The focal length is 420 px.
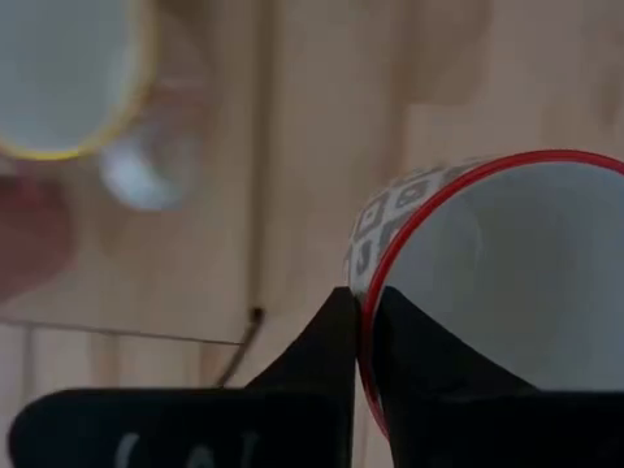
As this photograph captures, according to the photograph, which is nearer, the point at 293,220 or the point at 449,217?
the point at 449,217

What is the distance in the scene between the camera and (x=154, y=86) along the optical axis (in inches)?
6.49

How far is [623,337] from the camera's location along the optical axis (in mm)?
111

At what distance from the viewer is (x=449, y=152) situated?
11.29 inches

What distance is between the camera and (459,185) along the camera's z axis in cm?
9.1

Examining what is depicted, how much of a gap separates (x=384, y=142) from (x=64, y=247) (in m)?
0.222

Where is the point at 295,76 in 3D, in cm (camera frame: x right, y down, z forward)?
(-1.1, -10.8, 28.9)

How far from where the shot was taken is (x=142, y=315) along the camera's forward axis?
0.919 ft

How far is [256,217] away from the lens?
308 mm

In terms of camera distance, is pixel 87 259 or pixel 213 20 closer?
pixel 213 20

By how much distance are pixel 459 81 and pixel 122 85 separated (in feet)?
0.703

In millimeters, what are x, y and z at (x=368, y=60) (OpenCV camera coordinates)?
(38, -117, 282)

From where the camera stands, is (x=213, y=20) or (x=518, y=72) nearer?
(x=213, y=20)

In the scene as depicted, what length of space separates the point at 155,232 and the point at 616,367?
0.245 metres

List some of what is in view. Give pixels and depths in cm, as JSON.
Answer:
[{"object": "grey-and-white patterned mug", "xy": [536, 281], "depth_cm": 13.4}]

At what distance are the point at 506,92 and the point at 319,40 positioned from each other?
0.428ft

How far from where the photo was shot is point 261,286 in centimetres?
31.7

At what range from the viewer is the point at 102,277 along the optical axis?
10.98 inches
